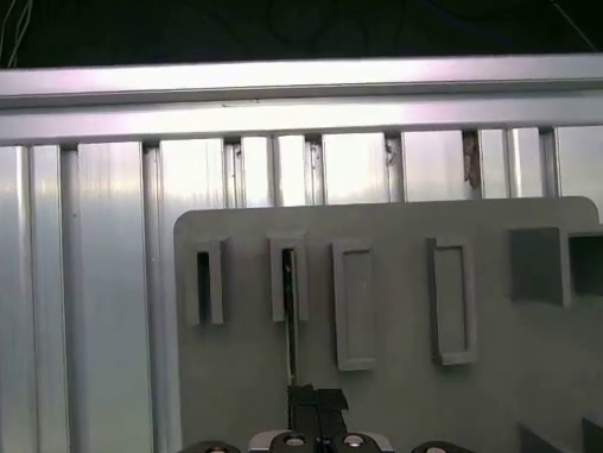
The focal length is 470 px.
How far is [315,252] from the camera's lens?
0.22 meters

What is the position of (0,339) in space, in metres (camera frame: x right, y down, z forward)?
(-0.145, 0.054, 0.218)

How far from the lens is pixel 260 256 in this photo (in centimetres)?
22.1

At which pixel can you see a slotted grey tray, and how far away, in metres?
(404, 409), 0.224 metres

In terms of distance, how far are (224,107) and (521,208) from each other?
0.505 ft

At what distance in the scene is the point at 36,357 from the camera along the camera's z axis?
0.721 ft

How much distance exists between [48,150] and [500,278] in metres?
0.23

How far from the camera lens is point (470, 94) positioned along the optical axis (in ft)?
0.80

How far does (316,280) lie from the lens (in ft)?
0.73

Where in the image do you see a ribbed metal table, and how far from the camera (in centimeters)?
[37, 326], 22.0 centimeters

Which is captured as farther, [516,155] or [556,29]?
[556,29]

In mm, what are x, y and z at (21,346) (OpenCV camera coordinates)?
(-134, 58, 219)

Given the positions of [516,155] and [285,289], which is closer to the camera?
[285,289]

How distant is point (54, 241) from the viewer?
22.3cm

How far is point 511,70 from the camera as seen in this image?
24.2 centimetres

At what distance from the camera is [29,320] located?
0.722ft

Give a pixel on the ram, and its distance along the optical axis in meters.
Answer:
(291, 331), 0.209 meters

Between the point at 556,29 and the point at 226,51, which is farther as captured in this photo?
the point at 556,29

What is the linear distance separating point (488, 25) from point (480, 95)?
3.337ft

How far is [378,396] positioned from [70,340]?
0.15m
